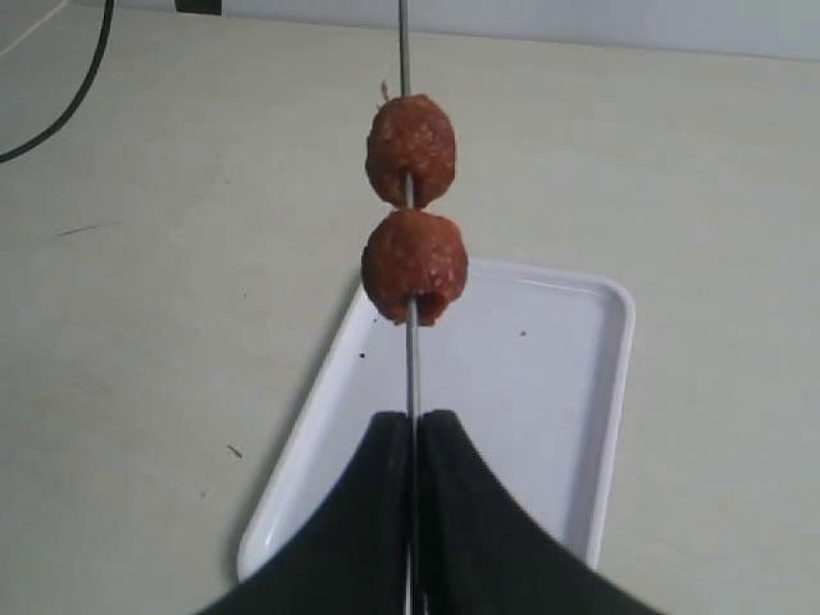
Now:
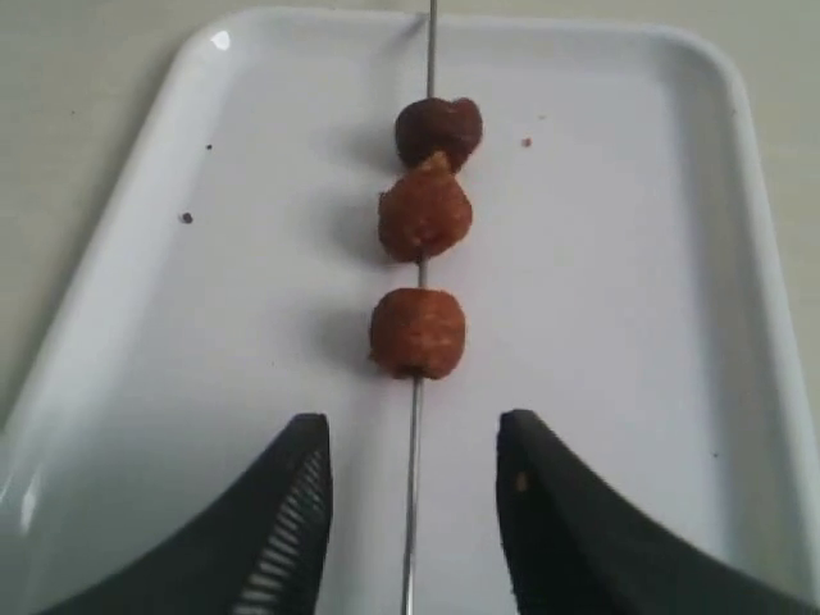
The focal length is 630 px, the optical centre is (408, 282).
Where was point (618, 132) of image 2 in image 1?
[569, 332]
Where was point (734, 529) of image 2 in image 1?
[565, 525]
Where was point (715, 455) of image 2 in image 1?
[567, 494]
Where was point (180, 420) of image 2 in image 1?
[349, 446]
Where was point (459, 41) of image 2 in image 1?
[500, 273]
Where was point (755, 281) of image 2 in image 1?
[607, 419]
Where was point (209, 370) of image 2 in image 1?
[362, 427]
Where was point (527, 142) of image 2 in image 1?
[522, 333]
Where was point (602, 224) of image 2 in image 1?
[548, 381]
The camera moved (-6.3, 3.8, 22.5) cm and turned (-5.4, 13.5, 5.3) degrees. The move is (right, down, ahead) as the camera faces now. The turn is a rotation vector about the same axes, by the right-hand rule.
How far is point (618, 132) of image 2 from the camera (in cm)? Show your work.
Same point in image 1: (569, 332)
Lens distortion: small
Corrected for the turn = (569, 332) rotated by (5.4, -13.5, -5.3) degrees = (418, 264)
Shift in x = 418 - 618 = -200 px
Pixels from centre = 418 - 408 = 10 px
Depth = (focal length * move right - pixels from centre * move ahead) / shift = (630 * (-6.3) - 10 * 22.5) / (-200) = (-3969 - 225) / (-200) = -4194 / (-200) = 21.0 cm
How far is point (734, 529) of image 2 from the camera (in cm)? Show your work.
Same point in image 1: (565, 525)
Lens distortion: small
Corrected for the turn = (565, 525) rotated by (5.4, -13.5, -5.3) degrees = (429, 444)
Shift in x = 429 - 734 = -305 px
Pixels from centre = 429 - 408 = 21 px
Depth = (focal length * move right - pixels from centre * move ahead) / shift = (630 * (-6.3) - 21 * 22.5) / (-305) = (-3969 - 472.5) / (-305) = -4441.5 / (-305) = 14.6 cm
